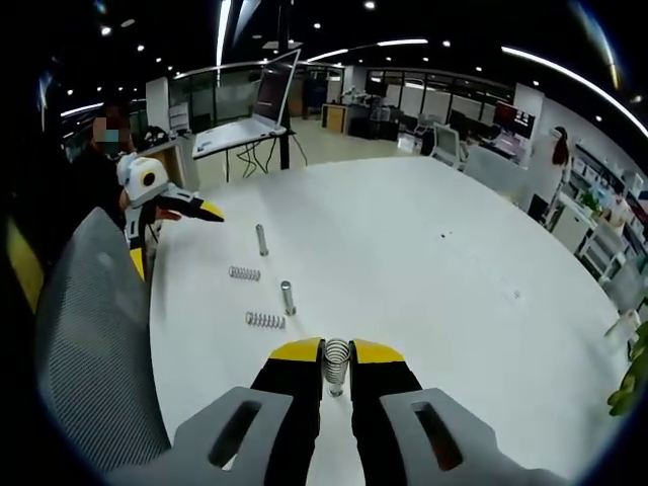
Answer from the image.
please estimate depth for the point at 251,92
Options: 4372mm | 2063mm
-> 4372mm
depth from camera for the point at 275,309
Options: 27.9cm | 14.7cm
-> 27.9cm
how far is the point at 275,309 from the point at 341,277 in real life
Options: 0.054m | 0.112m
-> 0.112m
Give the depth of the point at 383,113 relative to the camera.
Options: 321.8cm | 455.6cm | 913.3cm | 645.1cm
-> 455.6cm
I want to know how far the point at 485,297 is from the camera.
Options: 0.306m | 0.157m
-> 0.306m
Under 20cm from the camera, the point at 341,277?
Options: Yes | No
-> No
